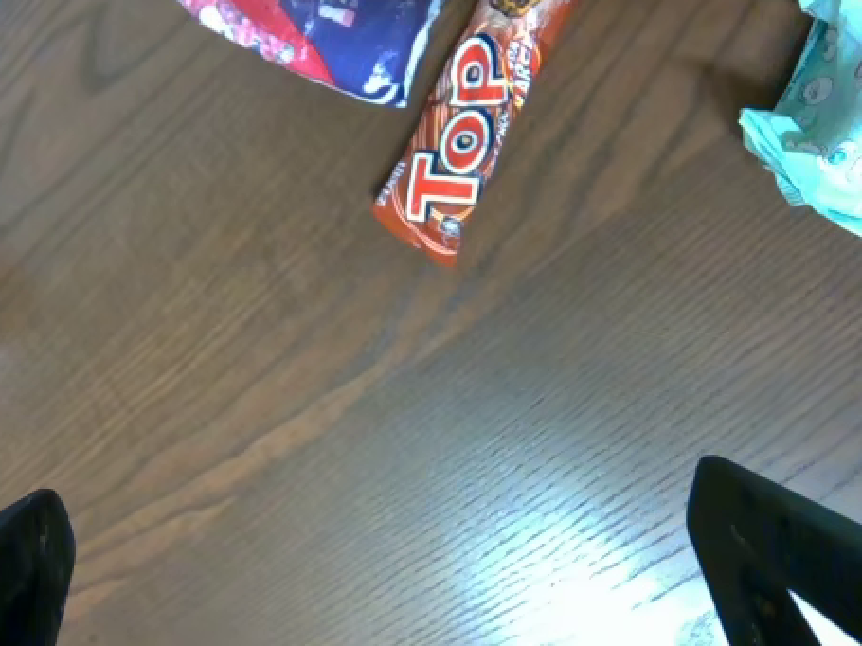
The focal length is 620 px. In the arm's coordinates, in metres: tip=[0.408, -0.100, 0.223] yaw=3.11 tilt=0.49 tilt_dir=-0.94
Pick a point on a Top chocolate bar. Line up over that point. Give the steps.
Top chocolate bar: at (470, 125)
Spot straight below the gripper: (504, 351)
Gap right in the picture ~ -0.015 m
Gap up in the picture ~ 0.110 m
Picture right, in the arm's axes = (cos(yaw), sin(yaw)) = (cos(3.11), sin(3.11)) = (-1.000, 0.032)
Picture up, in the arm's axes = (-sin(yaw), cos(yaw)) = (-0.032, -1.000)
Move = gap right * picture right + gap up * picture up = -0.015 * (-1.000, 0.032) + 0.110 * (-0.032, -1.000) = (0.011, -0.110) m
Target = tip + move = (0.408, -0.100) + (0.011, -0.110) = (0.419, -0.210) m
Distance to move = sqrt(0.011**2 + (-0.110)**2) = 0.111 m
Lined up to begin with (within 0.02 m)? 0.111 >= 0.02, so no
